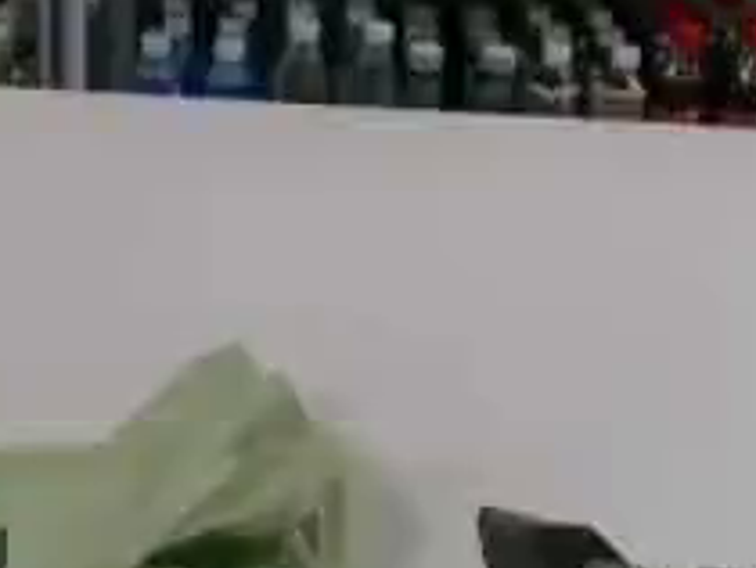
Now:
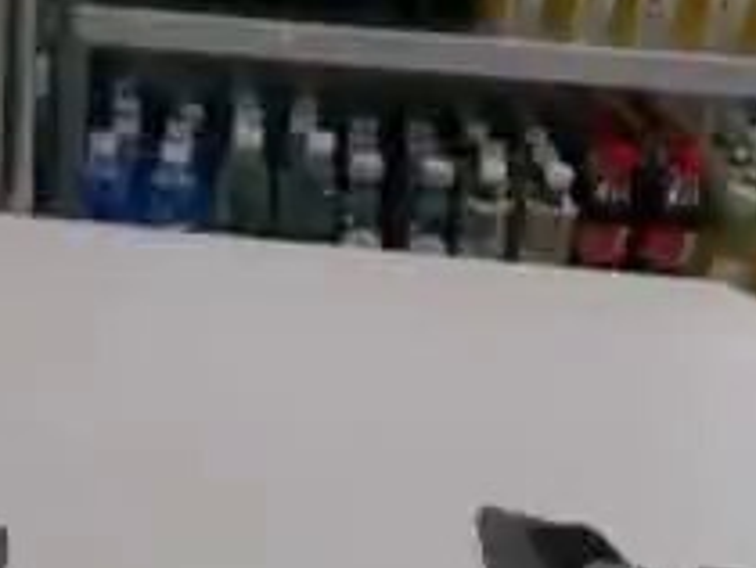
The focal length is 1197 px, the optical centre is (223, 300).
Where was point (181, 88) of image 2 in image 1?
out of view
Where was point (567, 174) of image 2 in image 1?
[634, 55]
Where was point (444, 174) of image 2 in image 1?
[506, 60]
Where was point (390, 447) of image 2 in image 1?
[492, 300]
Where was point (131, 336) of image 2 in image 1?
[214, 201]
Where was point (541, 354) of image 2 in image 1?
[641, 207]
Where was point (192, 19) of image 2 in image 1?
out of view
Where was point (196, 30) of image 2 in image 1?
out of view
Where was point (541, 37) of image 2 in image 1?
out of view
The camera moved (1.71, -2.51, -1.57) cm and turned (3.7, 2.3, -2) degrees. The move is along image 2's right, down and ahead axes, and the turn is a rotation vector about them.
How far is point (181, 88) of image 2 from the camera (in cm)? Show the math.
In image 1: out of view, so can't triangulate
Depth ≈ 151.5 cm
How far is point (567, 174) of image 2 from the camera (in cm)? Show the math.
In image 1: (634, 55)
Lens distortion: small
With the camera's turn undone = (634, 55) rotated by (-3.7, -2.3, 2) degrees = (584, 150)
Shift in y = 150 - 174 = -24 px
Pixels from centre = 150 - 300 = -150 px
Depth = (focal length * move down - pixels from centre * move ahead) / shift = (1197 * (-2.51) - (-150) * (-1.57)) / (-24) = (-3004.47 - 235.5) / (-24) = -3239.97 / (-24) = 135.0 cm
